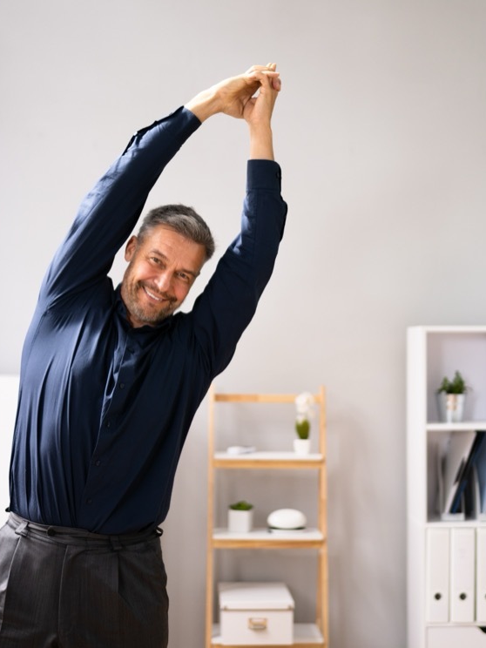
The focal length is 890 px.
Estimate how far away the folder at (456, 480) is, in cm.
341.2
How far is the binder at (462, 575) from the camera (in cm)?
328.5
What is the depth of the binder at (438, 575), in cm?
328.1
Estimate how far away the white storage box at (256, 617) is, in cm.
318.4
